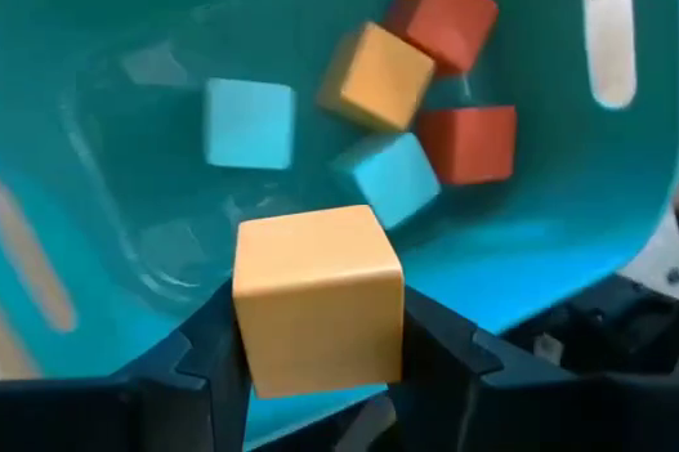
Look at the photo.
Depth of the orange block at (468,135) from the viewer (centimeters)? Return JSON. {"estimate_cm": 17.4}
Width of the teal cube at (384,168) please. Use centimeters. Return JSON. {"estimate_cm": 3.2}
